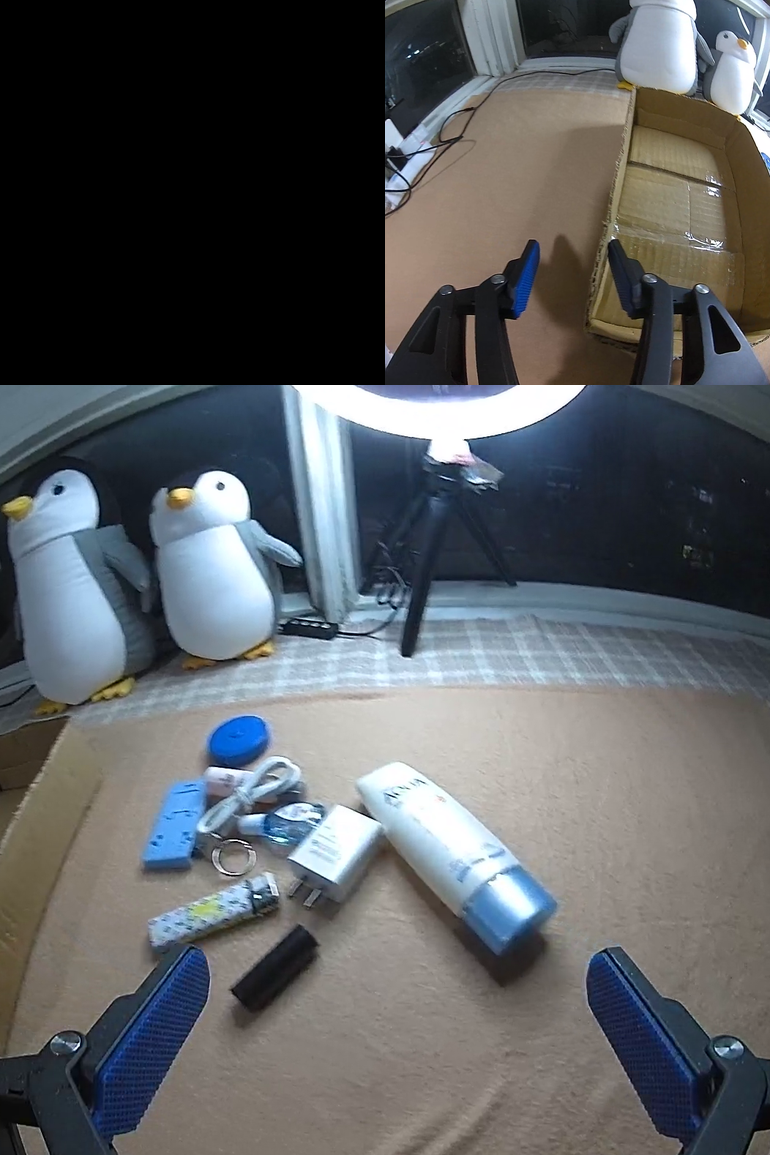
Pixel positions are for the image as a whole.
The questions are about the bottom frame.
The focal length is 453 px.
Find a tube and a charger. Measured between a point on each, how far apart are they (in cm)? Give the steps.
Tube: pixel (453, 855), depth ≈ 23.3 cm
Charger: pixel (332, 855), depth ≈ 24.2 cm
Gap across the image ≈ 6.4 cm
Depth gap = 24.2 − 23.3 = 0.9 cm
Straight-line distance = √(gap across the image² + depth gap²) = √(6.4² + 0.9²) = 6.5 cm
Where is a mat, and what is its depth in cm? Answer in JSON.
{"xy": [651, 823], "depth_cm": 27.2}
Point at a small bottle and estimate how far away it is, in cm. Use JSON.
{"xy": [289, 823], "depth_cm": 26.9}
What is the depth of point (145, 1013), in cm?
7.7
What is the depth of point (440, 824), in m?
0.248
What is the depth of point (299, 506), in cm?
38.4
